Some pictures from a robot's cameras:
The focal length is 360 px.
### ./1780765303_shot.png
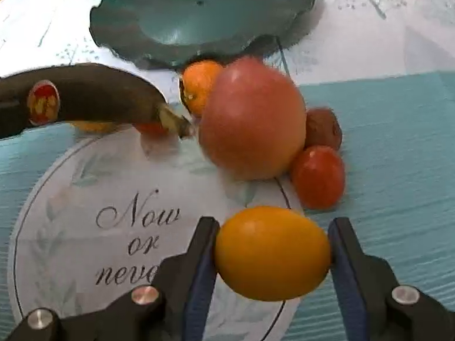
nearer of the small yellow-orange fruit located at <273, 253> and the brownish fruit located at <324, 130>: The small yellow-orange fruit
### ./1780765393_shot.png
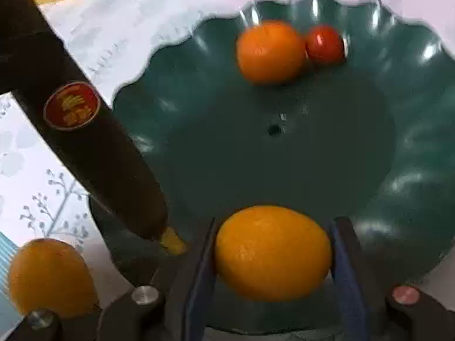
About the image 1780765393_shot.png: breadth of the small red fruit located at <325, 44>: 2.6 centimetres
